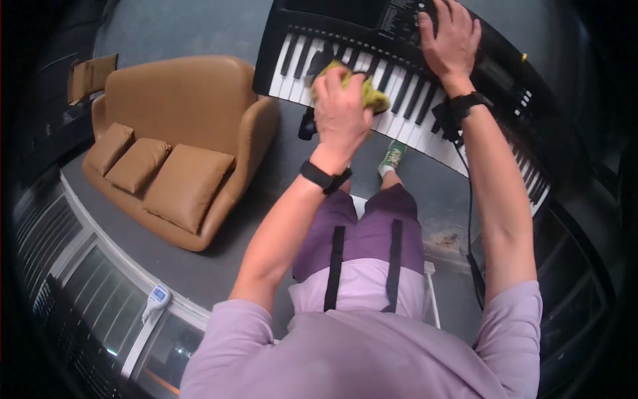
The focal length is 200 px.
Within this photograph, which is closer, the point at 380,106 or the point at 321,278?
the point at 380,106

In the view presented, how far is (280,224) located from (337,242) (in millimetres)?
295

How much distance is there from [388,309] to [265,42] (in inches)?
23.97

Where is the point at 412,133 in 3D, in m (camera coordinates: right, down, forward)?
(0.176, -0.125, 0.367)

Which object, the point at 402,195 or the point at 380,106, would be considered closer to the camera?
the point at 380,106

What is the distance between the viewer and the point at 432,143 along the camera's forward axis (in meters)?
0.37

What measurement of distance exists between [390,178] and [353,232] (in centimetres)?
60.0

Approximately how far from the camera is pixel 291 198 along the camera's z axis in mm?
316

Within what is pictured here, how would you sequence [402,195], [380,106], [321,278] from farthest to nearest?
[402,195] → [321,278] → [380,106]

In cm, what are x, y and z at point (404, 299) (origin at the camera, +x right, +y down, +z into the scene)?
(19.1, 24.6, 41.7)

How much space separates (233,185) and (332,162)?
73.3 centimetres

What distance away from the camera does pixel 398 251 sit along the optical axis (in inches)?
20.60

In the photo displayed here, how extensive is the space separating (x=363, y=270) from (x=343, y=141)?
1.079 feet

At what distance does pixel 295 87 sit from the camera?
36.1 cm

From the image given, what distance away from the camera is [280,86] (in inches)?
14.27

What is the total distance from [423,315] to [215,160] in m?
1.10

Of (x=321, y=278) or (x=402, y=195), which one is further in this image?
(x=402, y=195)

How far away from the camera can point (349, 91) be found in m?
0.28

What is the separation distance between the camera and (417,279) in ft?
1.52

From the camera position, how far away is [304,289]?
0.51 metres

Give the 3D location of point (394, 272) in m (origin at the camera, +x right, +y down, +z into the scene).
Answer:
(0.178, 0.191, 0.466)

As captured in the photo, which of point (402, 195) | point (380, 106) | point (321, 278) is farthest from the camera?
point (402, 195)

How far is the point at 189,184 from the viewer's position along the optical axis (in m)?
0.85
